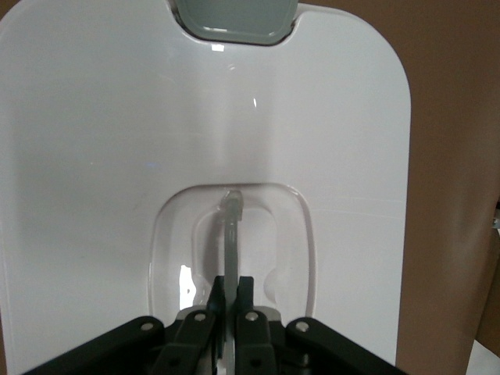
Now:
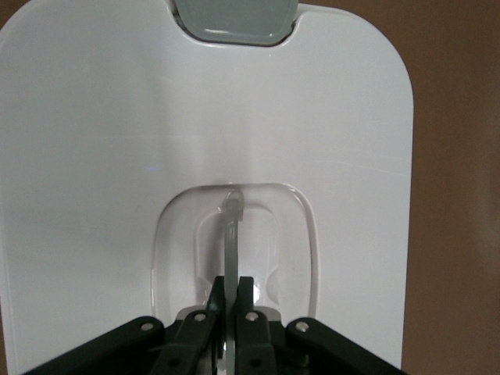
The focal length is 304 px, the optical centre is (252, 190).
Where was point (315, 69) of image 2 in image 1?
[295, 75]
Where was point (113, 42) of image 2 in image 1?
[113, 28]
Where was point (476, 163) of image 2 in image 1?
[458, 177]
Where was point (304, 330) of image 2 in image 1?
on the gripper
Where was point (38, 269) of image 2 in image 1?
[29, 216]
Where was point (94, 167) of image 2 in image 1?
[86, 137]
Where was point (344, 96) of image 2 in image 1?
[319, 103]
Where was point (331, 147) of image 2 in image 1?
[300, 147]
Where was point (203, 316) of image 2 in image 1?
on the gripper
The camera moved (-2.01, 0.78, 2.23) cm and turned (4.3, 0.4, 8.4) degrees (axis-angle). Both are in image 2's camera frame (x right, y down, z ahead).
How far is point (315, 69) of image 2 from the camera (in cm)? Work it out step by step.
Match in image 1: (295, 75)
Lens distortion: small
Corrected for the turn = (295, 75) rotated by (-4.3, -0.4, -8.4) degrees = (277, 96)
Disparity in x = 277 − 315 = -38 px
Pixels from centre = 277 − 252 = 25 px
Depth = (focal length × move right − pixels from centre × move ahead) / disparity = (304 × (-2.01) − 25 × 2.23) / (-38) = (-611.04 − 55.75) / (-38) = -666.79 / (-38) = 17.5 cm
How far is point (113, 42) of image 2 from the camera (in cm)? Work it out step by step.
Match in image 1: (113, 28)
Lens distortion: small
Corrected for the turn = (113, 28) rotated by (-4.3, -0.4, -8.4) degrees = (95, 77)
Disparity in y = 77 − 42 = 35 px
Pixels from centre = 77 − 190 = -113 px
Depth = (focal length × move down − pixels from centre × move ahead) / disparity = (304 × 0.78 − (-113) × 2.23) / 35 = (237.12 − (-251.99)) / 35 = 489.11 / 35 = 14.0 cm
